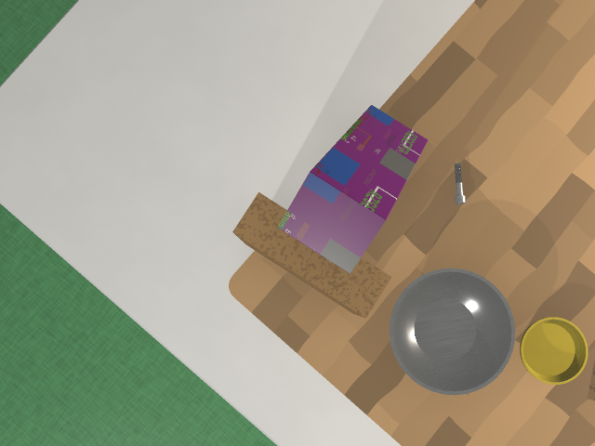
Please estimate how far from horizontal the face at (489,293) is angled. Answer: about 65°
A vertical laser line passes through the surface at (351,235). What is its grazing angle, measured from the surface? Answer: about 57°
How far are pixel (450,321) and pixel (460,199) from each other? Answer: about 105mm
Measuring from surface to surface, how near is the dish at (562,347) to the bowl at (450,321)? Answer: about 16mm
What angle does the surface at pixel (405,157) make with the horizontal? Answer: about 57°
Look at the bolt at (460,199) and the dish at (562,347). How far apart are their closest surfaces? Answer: about 116mm
